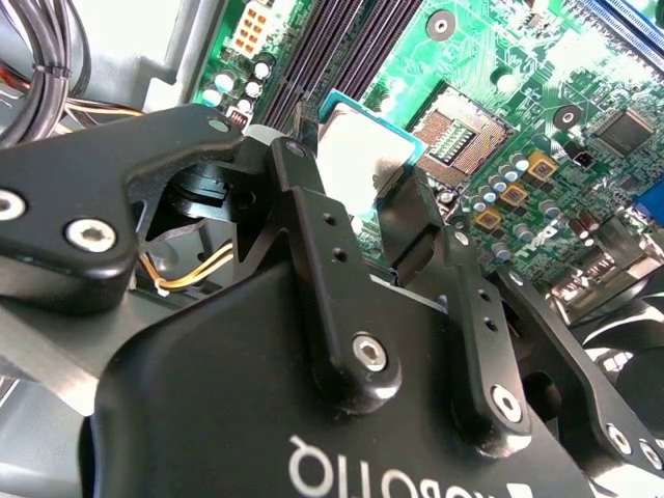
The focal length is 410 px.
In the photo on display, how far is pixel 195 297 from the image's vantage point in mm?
297

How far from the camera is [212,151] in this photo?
0.100m

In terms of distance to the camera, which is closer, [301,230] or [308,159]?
[301,230]

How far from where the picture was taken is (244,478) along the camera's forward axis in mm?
51

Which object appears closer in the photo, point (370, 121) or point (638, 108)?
point (370, 121)

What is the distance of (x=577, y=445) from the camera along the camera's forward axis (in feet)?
0.300

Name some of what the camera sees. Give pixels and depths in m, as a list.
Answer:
- socket (461, 129): 0.195 m
- cpu (357, 156): 0.149 m

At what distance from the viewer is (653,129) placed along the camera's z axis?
0.191m

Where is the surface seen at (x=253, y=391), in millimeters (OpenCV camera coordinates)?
(-11, 21, 61)

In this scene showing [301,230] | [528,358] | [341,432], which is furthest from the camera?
[528,358]

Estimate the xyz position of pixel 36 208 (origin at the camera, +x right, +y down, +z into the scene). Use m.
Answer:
(-0.045, -0.006, 0.062)

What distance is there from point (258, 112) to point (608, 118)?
163 millimetres

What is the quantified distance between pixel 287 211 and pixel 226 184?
2.5cm

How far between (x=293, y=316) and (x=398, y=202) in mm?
87

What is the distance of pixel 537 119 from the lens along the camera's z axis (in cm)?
19.2

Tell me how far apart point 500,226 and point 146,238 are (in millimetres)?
194

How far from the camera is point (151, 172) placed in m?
0.084

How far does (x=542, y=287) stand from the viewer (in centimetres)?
26.0
